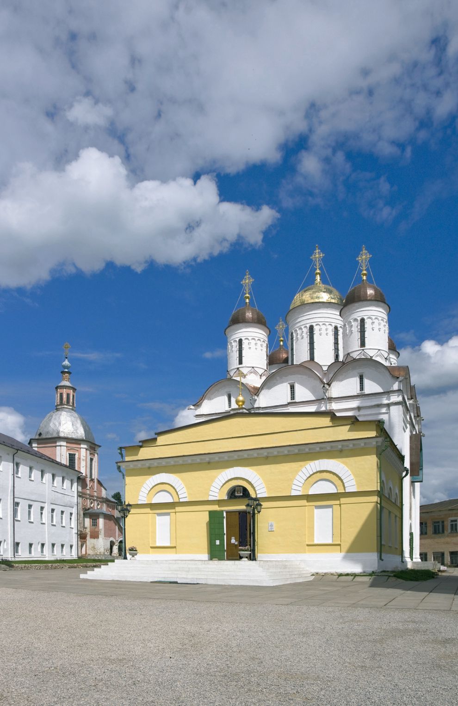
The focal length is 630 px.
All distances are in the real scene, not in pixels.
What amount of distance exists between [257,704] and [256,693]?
34cm

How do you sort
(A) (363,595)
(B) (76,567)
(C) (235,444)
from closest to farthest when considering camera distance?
1. (A) (363,595)
2. (C) (235,444)
3. (B) (76,567)

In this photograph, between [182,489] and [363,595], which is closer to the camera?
[363,595]

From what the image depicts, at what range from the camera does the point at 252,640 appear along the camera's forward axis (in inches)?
316

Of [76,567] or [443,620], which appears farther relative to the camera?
[76,567]

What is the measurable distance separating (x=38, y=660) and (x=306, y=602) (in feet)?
23.8

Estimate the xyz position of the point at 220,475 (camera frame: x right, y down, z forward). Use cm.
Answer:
(-32, 483, 2492)

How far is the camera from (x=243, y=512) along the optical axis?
2447cm

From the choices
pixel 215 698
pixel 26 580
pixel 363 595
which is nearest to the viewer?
pixel 215 698

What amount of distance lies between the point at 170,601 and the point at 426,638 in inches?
244

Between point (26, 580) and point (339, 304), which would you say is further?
point (339, 304)

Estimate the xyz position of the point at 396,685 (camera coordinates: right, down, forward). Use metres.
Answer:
(1.51, 3.01, 5.73)

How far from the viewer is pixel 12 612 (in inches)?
439

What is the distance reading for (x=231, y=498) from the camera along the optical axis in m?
24.8

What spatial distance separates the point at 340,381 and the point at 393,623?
2673cm

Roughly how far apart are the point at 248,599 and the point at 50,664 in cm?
759

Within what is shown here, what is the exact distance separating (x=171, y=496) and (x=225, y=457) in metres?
3.04

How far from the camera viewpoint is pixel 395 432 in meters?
33.1

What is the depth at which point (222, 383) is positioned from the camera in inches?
1590

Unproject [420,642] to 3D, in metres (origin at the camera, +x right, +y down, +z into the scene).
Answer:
(2.40, 3.62, 7.92)

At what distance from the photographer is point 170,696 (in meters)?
5.42

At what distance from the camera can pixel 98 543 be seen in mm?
52406

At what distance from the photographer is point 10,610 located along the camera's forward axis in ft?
37.2
